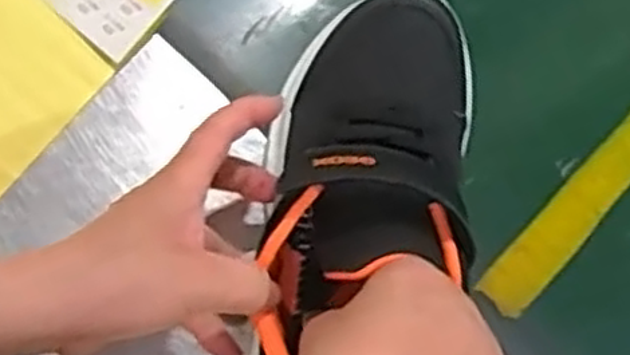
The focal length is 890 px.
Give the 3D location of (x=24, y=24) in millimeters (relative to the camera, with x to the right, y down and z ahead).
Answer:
(-162, -86, 480)

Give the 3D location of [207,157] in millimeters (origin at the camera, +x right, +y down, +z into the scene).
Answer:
(-45, -8, 371)

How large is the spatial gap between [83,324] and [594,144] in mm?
330

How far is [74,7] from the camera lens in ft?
1.572

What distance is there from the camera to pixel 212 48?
52.9 cm

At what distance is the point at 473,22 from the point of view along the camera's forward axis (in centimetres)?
54.2

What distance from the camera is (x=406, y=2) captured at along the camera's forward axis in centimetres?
44.4

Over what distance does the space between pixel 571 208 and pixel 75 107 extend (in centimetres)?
28.3

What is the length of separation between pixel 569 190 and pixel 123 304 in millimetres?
295

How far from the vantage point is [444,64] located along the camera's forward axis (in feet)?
1.453

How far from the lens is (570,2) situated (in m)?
0.550

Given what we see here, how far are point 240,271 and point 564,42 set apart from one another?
0.287m

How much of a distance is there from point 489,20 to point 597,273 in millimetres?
157

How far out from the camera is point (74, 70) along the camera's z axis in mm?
471

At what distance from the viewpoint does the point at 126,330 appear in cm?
33.5

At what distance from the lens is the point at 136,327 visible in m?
0.335

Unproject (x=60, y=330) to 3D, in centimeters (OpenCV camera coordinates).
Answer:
(-9.5, 5.7, 32.7)

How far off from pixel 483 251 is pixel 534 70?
4.45 inches
